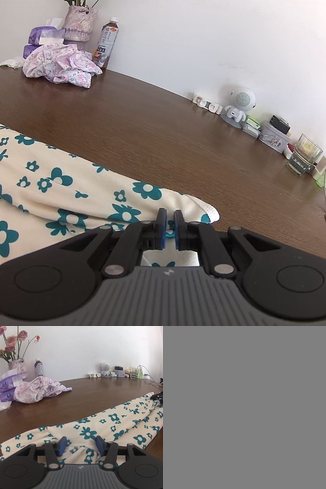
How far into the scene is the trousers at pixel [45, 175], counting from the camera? About 14.9 cm.
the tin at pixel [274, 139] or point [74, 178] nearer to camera Point [74, 178] is closer.
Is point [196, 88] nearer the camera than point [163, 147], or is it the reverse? The closer one is point [163, 147].
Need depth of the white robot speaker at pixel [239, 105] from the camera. Somewhere near 54.7 cm.
